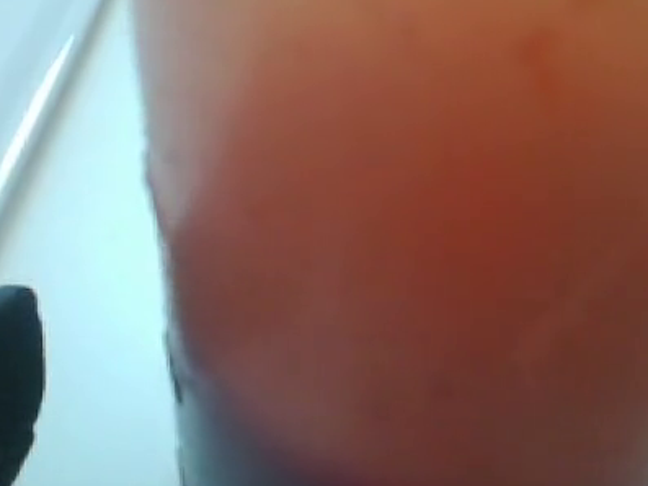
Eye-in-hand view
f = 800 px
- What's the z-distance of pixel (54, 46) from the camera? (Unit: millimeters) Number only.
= 210
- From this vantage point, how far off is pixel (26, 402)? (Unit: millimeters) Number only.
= 105
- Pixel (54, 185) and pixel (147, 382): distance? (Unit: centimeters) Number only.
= 5.5
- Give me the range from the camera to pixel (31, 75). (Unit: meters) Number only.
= 0.201
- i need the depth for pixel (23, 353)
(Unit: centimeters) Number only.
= 10.4
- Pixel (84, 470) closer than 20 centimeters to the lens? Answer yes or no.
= Yes.
